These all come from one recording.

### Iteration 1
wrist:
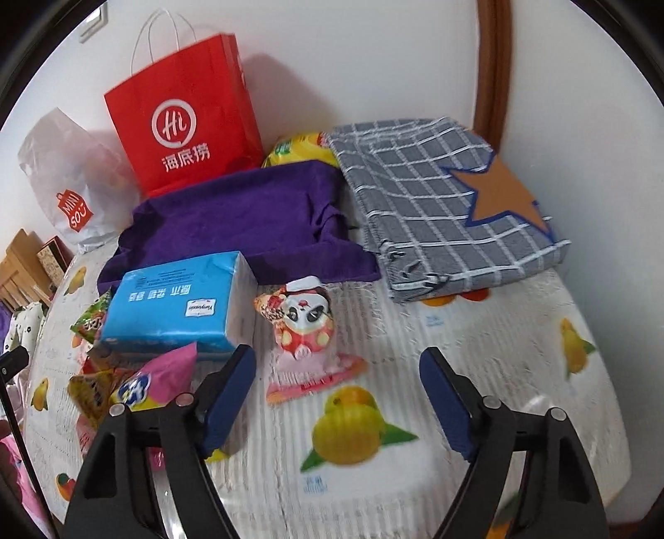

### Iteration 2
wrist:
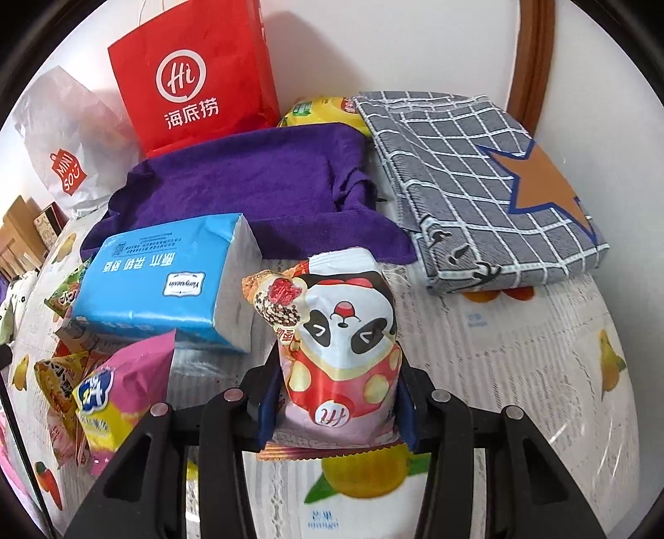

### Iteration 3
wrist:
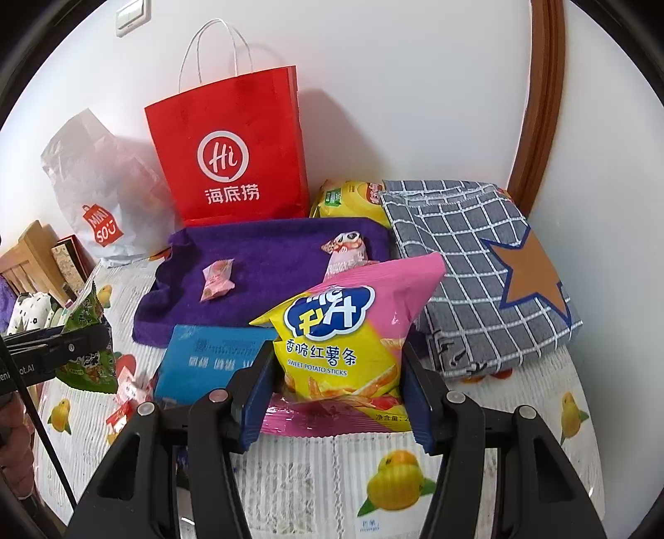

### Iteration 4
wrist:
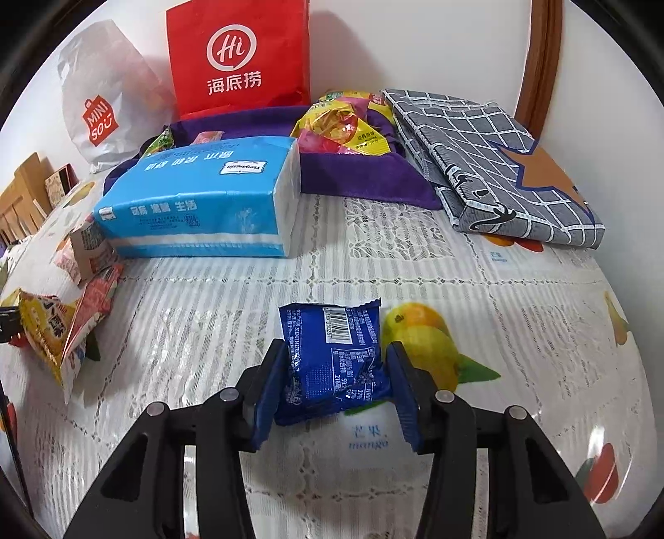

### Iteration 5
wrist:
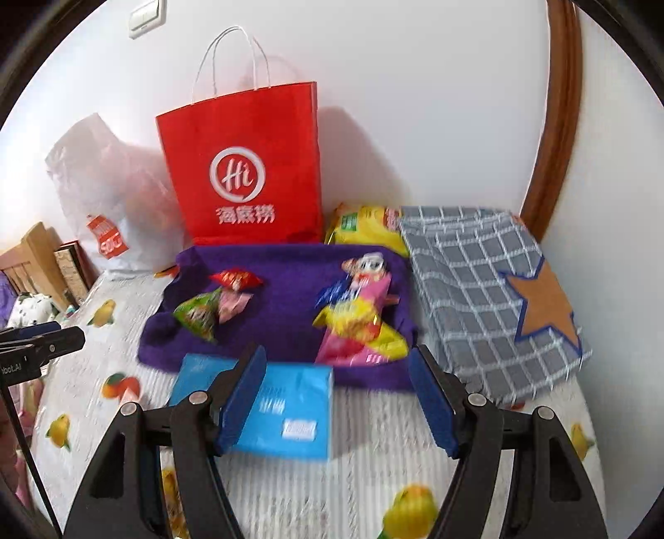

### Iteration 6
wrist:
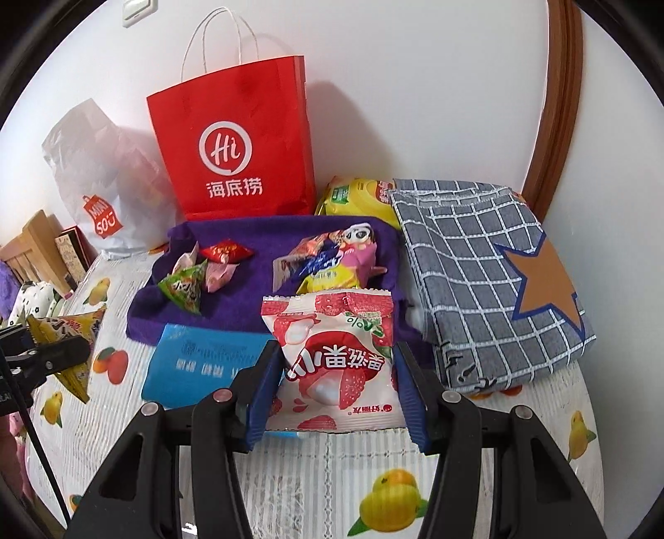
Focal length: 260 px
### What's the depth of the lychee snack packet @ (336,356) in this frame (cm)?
10.0

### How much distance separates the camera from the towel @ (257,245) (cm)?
37.8

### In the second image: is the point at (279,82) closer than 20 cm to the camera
No.

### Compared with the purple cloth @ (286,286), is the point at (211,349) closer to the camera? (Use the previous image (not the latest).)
Yes.

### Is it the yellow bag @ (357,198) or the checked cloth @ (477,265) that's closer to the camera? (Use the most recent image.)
checked cloth

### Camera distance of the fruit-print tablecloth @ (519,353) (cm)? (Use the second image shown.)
15.2

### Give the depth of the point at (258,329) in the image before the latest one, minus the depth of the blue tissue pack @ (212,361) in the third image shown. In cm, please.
10.7

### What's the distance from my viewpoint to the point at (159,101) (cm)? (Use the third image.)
22.5

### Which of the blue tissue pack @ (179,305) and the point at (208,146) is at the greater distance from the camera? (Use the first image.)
point at (208,146)

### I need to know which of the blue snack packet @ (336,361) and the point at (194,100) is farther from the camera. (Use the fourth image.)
point at (194,100)

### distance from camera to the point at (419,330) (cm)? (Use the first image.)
21.5

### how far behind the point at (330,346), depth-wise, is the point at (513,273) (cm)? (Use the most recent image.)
20.2

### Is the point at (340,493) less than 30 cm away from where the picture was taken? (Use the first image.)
Yes.

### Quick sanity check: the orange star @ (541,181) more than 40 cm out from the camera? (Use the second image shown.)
No.

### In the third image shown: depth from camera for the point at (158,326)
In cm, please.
25.9

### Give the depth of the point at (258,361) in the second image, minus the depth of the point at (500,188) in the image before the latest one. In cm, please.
-28.0

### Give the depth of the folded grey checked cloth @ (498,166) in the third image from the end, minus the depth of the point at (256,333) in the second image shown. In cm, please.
8.2

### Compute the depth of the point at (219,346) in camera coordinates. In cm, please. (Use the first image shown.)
17.7

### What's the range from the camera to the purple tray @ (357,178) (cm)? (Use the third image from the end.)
20.6

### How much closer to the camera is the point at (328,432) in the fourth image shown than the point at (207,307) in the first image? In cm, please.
7.7

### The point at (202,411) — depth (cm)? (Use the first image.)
6.5

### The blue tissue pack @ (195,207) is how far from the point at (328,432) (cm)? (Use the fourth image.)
13.8

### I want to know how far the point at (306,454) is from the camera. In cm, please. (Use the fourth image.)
9.1

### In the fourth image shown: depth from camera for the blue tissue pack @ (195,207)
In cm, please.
12.8

